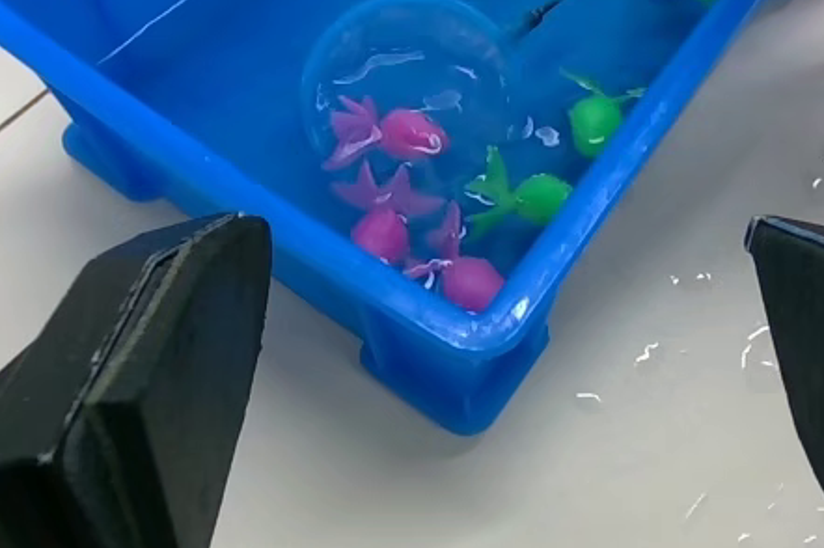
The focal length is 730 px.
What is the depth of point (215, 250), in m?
0.076
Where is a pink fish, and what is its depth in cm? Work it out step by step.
Location: (405, 135)
Edges: (334, 133), (434, 122)
Apparent size = sqrt((434 - 334)**2 + (133 - 122)**2) = 101 px
True size ~ 3.4 cm
Distance from the camera = focal length * true size / apparent size = 730 * 3.4 / 101 = 24.6 cm
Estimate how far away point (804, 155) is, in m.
0.286
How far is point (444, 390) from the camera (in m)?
0.217
